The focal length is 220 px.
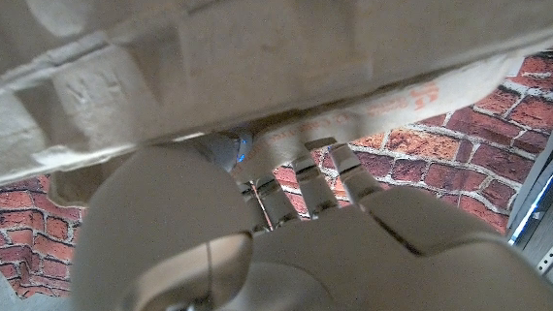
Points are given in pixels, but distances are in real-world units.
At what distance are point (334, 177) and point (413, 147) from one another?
0.21m

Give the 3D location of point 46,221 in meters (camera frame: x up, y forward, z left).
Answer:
(-0.193, 0.633, 0.737)

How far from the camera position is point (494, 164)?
610 mm

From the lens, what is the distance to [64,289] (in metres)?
0.68

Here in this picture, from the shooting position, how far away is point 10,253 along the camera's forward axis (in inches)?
26.53

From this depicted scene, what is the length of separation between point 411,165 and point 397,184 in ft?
0.20

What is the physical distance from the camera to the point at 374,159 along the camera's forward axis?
1.965 ft

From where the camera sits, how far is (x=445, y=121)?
0.58 m

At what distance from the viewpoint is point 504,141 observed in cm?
59.2

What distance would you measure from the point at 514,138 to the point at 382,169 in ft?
1.03

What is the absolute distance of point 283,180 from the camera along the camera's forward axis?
0.60 metres

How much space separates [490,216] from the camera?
641 millimetres

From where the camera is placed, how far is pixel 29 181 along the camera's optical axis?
601 millimetres

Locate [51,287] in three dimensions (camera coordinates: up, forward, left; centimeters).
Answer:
(-42.2, 68.2, 78.4)

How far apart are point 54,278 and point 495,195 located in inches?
54.16

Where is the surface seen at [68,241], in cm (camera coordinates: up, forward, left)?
(-25.0, 62.8, 65.8)

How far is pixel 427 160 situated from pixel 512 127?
0.643ft
